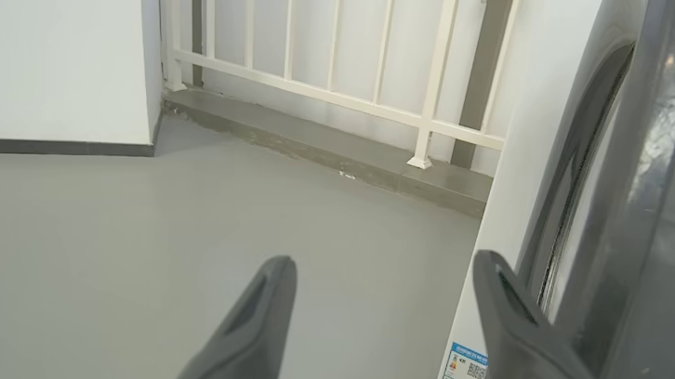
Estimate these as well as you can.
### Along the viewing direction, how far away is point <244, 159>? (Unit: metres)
1.551 m.

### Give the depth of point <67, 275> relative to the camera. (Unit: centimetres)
94.9 cm.

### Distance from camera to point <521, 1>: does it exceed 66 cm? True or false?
True.

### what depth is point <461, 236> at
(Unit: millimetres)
1213 mm.

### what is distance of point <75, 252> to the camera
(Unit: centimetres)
102.3 cm.

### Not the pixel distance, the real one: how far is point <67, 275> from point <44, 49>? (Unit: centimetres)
71.4 cm.

